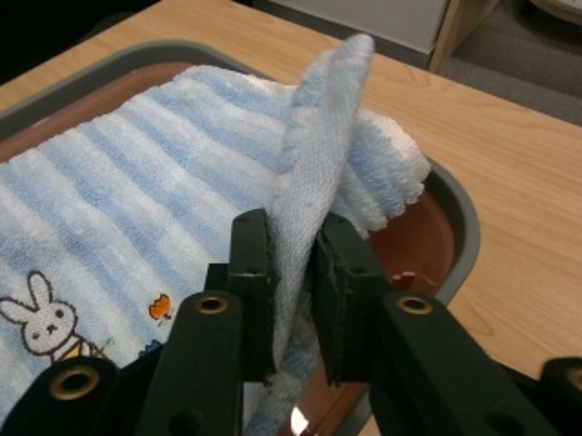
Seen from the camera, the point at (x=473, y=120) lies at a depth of 31 cm.
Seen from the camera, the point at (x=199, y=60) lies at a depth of 21 cm.
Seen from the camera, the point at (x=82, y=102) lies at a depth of 19 cm.
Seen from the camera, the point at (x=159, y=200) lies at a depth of 15 cm.
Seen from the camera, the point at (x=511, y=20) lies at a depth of 151 cm.
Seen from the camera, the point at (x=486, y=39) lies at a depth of 145 cm.
